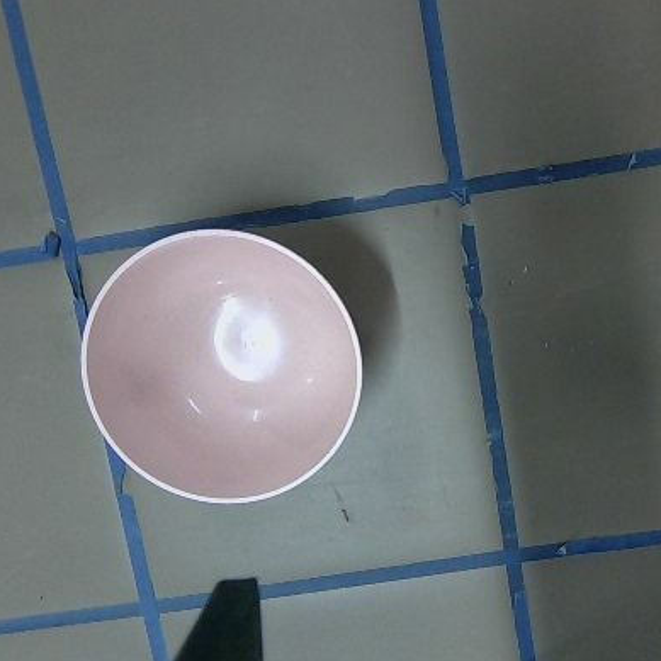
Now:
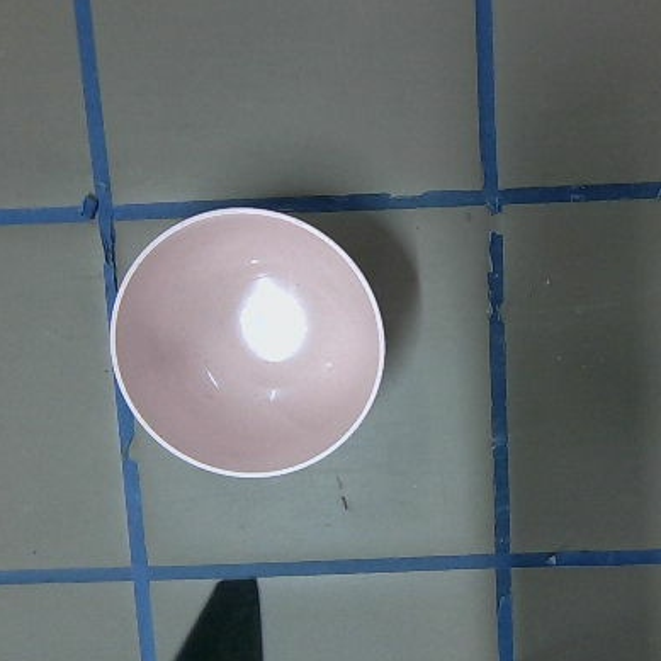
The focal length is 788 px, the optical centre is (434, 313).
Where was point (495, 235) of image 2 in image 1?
[466, 227]
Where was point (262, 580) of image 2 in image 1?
[272, 600]
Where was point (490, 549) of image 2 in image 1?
[498, 546]
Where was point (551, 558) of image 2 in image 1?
[561, 548]
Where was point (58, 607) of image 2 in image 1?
[71, 650]
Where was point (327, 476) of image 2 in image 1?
[324, 490]
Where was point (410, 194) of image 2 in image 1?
[374, 195]
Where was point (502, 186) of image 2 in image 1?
[467, 175]
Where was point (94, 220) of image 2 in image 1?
[58, 257]
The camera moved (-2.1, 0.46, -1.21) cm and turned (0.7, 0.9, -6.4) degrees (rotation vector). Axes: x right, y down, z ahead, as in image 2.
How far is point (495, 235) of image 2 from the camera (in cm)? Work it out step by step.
Match in image 1: (466, 227)
Lens distortion: small
Corrected for the turn = (466, 227) rotated by (-0.7, -0.9, 6.4) degrees = (462, 240)
Parallax in x = 462 - 495 = -33 px
Pixels from centre = 462 - 434 = 28 px
Depth = (focal length · move right - pixels from centre · move ahead) / parallax = (788 · (-2.1) - 28 · (-1.21)) / (-33) = (-1654.8 - (-33.88)) / (-33) = -1620.92 / (-33) = 49.1 cm
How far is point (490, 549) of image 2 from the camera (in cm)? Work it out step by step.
Match in image 1: (498, 546)
Lens distortion: small
Corrected for the turn = (498, 546) rotated by (-0.7, -0.9, 6.4) degrees = (459, 561)
Parallax in x = 459 - 490 = -31 px
Pixels from centre = 459 - 434 = 25 px
Depth = (focal length · move right - pixels from centre · move ahead) / parallax = (788 · (-2.1) - 25 · (-1.21)) / (-31) = (-1654.8 - (-30.25)) / (-31) = -1624.55 / (-31) = 52.4 cm
